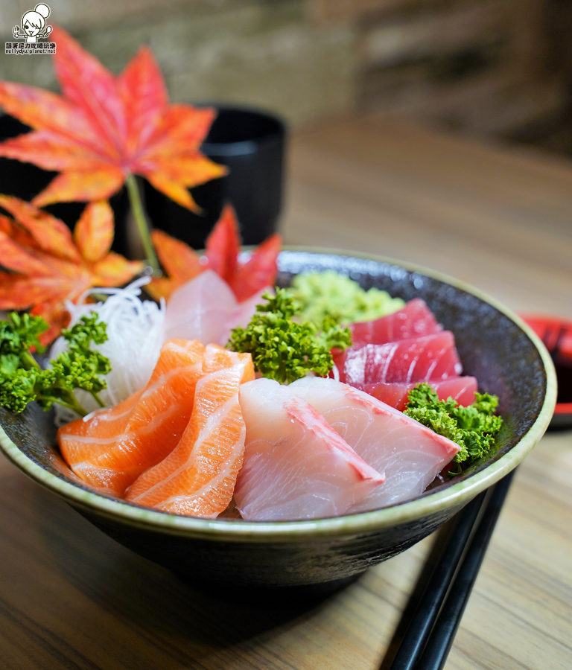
breadth of the sea bream slice at (379, 440) = 3.4 cm
true width of the green parsley garnish at (287, 341) = 3.9 cm
estimated 3D distance, the salmon slice at (202, 444) to the green parsley garnish at (287, 341) = 4.7 cm
lens-to-green parsley garnish at (287, 341) distance = 32.6 cm
